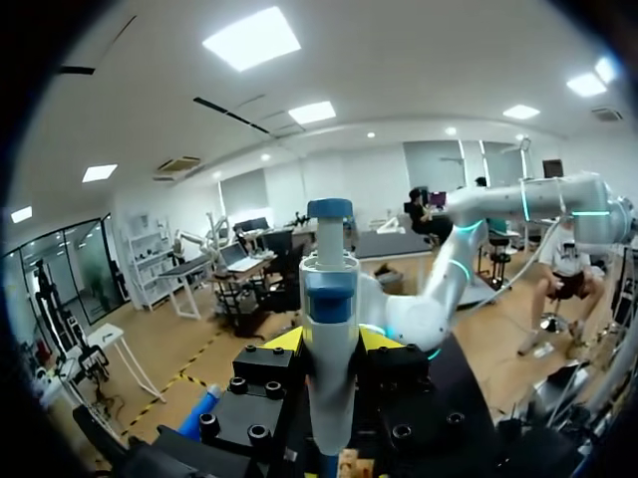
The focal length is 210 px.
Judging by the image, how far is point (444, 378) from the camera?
1.530 ft

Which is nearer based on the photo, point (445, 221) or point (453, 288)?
point (453, 288)

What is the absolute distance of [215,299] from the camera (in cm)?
319.9

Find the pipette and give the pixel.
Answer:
[329,299]

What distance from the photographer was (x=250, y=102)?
1.914 metres

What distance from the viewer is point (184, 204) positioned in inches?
175.77

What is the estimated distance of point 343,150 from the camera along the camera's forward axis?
489.7 centimetres

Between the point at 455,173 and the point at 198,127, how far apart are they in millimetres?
5644

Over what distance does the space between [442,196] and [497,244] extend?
295.0cm

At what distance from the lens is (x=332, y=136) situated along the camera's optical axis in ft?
12.505

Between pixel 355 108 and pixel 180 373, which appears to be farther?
pixel 355 108

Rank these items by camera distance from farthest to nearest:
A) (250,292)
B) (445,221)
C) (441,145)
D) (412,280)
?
(441,145), (445,221), (412,280), (250,292)

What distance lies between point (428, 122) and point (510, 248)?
2937 mm

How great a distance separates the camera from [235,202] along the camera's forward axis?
568.3 cm

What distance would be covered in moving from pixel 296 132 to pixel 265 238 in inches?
91.29

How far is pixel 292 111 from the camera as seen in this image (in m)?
2.397

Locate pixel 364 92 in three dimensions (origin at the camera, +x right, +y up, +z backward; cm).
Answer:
(44.8, 201.3, -214.6)

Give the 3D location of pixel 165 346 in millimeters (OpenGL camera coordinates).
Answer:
(-2068, -1232, -1875)
